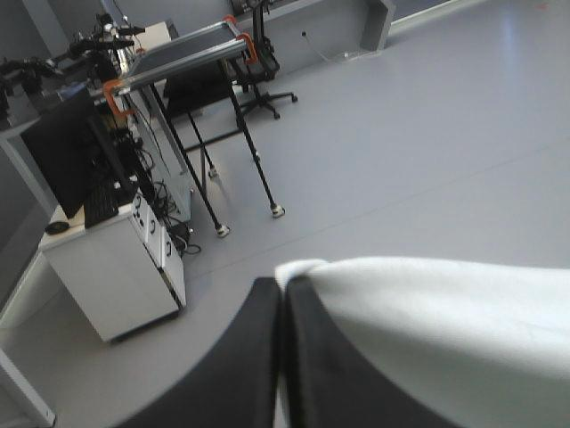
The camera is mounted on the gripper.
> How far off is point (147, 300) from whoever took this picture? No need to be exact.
Depth: 88 in.
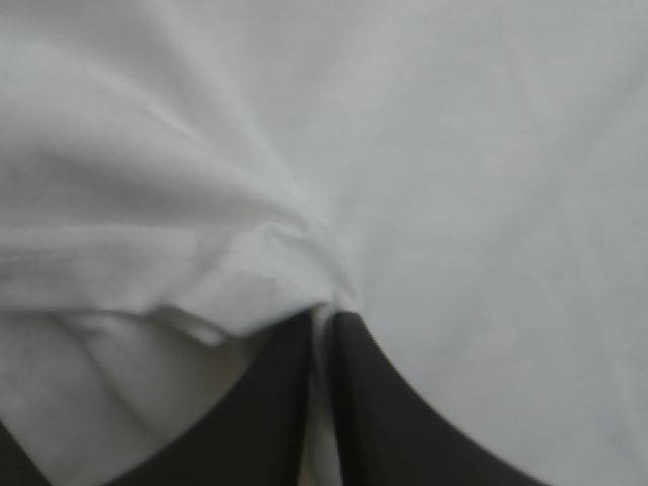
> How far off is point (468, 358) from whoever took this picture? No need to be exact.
Depth: 6 in.
